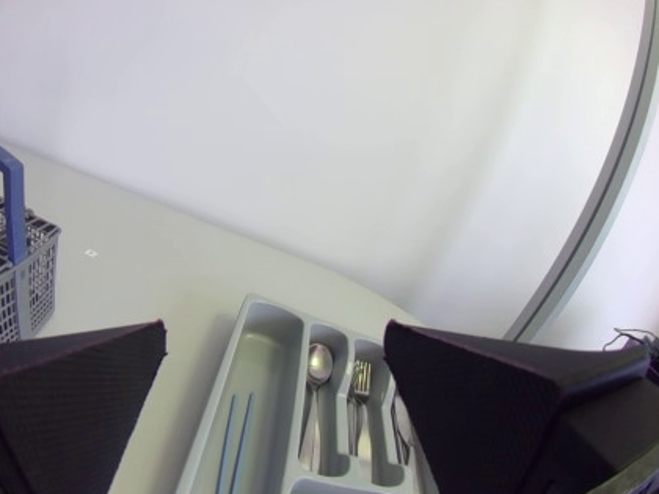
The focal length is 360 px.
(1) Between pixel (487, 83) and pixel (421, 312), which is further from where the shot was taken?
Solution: Pixel (421, 312)
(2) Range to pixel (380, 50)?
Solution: 62 cm
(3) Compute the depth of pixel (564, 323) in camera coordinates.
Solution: 92 cm
